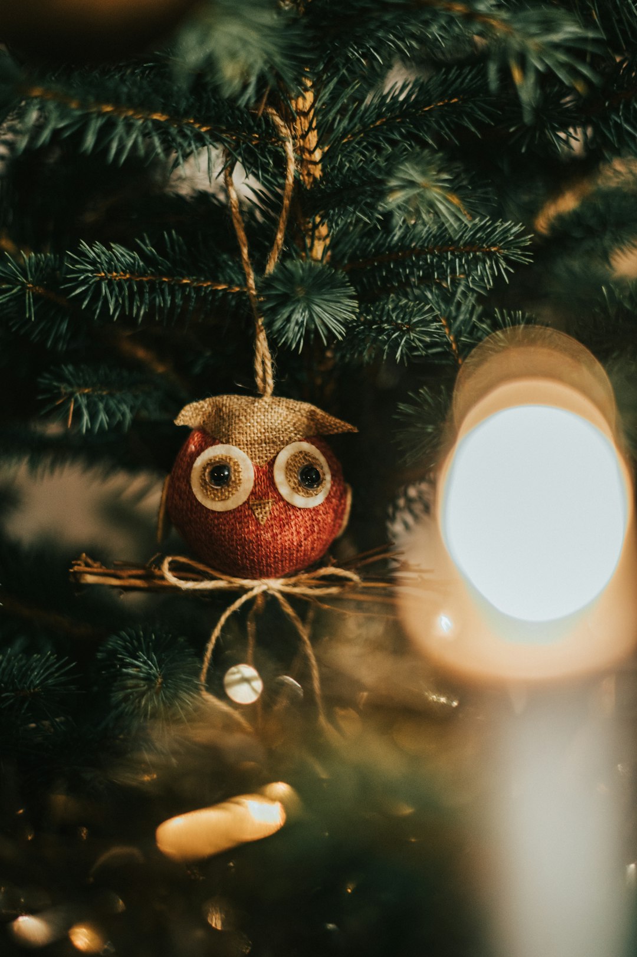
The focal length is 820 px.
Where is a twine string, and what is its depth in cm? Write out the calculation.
Position in the image: (272, 259)
Endpoints: (258, 391), (269, 107)
Size in the image = sqrt((269 - 258)^2 + (391 - 107)^2) = 284 px
Real size: about 10.0 cm
Distance from the camera = focal length * real size / size in the image = 820 * 10.0 / 284 = 28.9 cm
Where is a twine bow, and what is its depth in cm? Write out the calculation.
Position in the image: (258, 588)
Endpoints: (164, 576), (359, 584)
Size in the image = sqrt((359 - 164)^2 + (584 - 576)^2) = 195 px
Real size: about 7.6 cm
Distance from the camera = focal length * real size / size in the image = 820 * 7.6 / 195 = 32.0 cm
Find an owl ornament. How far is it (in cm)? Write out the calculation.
Position in the image: (258, 485)
Endpoints: (231, 395), (282, 575)
Size in the image = sqrt((282 - 231)^2 + (575 - 395)^2) = 187 px
Real size: about 6.9 cm
Distance from the camera = focal length * real size / size in the image = 820 * 6.9 / 187 = 30.3 cm
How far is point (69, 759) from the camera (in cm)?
31.2
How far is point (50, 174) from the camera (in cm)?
36.8
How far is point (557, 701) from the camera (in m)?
0.332
